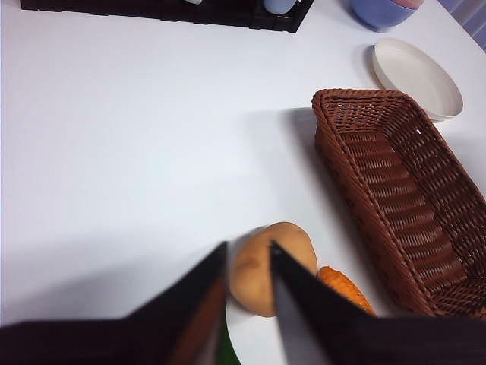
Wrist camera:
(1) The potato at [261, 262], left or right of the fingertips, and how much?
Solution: 0.010 meters to the right
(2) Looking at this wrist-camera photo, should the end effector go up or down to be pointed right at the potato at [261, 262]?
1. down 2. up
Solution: 1
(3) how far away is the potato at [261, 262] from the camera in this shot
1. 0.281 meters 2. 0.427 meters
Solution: 1
